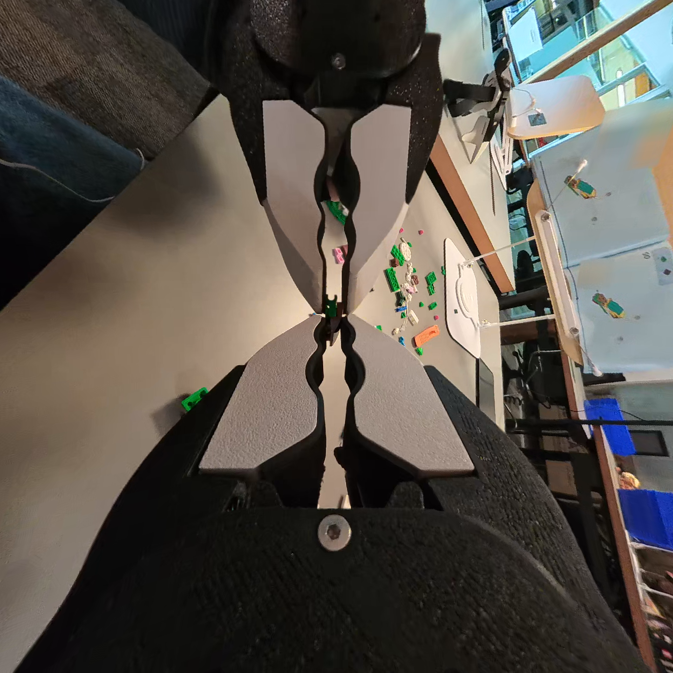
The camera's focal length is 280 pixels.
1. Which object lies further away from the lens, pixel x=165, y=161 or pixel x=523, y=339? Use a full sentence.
Of pixel x=165, y=161 and pixel x=523, y=339, the one farther from the camera is pixel x=523, y=339.
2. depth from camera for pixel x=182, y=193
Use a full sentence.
The camera's distance to pixel x=182, y=193 comes out to 7.9 inches.
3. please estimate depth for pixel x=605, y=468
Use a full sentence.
Measured from the camera, pixel x=605, y=468 is 50.0 inches away.
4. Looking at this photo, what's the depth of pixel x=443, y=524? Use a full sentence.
The range from the camera to pixel x=443, y=524 is 2.0 inches.
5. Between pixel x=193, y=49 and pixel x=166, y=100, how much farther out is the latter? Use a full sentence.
Along the depth axis, pixel x=166, y=100 lies beyond pixel x=193, y=49 by 30.5 inches.
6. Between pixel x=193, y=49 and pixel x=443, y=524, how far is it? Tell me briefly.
Straight-line distance, pixel x=443, y=524 to pixel x=193, y=49: 10.8 inches.
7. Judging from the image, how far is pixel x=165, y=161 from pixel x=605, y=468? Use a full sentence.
The straight-line distance between pixel x=165, y=161 and pixel x=605, y=468 is 72.9 inches.
